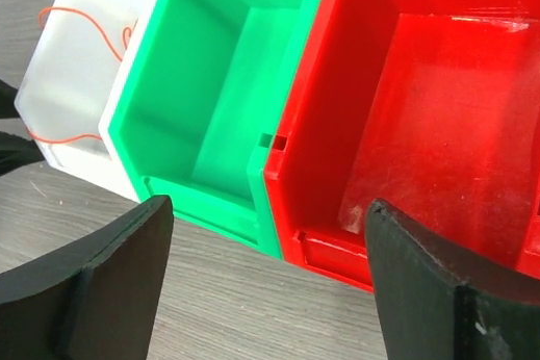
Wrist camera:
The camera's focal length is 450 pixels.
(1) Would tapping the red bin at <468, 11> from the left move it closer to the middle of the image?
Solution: no
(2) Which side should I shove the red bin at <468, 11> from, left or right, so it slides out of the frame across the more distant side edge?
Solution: right
